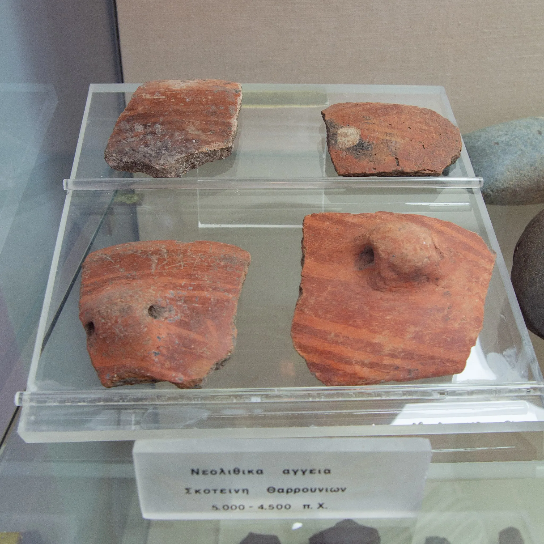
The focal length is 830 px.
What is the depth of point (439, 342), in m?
0.377
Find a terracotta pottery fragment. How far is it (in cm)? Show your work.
Pixel: (389, 296)
Endpoints: (294, 314), (490, 278)
Size in pixels = √((490 - 294)² + (314 - 278)²) = 199 px
Physical size ≈ 9.3 cm
Depth = focal length × physical size / size in pixels = 830 × 9.3 / 199 = 38.8 cm
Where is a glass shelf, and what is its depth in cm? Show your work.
Pixel: (261, 129)
Endpoints: (79, 140), (454, 118)
Size in pixels = √((454 - 79)² + (140 - 118)²) = 376 px
Physical size ≈ 23.0 cm
Depth = focal length × physical size / size in pixels = 830 × 23.0 / 376 = 50.8 cm
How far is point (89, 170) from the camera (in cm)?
47.5
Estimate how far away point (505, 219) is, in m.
0.533
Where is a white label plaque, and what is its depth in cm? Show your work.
Pixel: (280, 477)
Endpoints: (137, 479), (424, 475)
Size in pixels = √((424 - 137)² + (479 - 475)²) = 287 px
Physical size ≈ 11.9 cm
Depth = focal length × physical size / size in pixels = 830 × 11.9 / 287 = 34.4 cm
